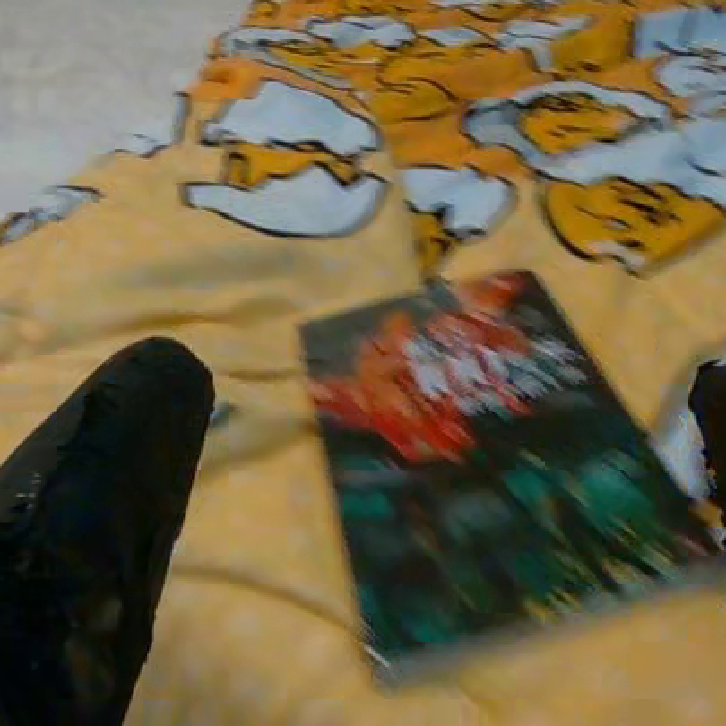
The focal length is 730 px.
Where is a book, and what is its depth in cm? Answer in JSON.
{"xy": [493, 454], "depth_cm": 32.1}
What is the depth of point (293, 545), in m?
0.300
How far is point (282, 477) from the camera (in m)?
0.328
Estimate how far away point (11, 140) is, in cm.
74.7
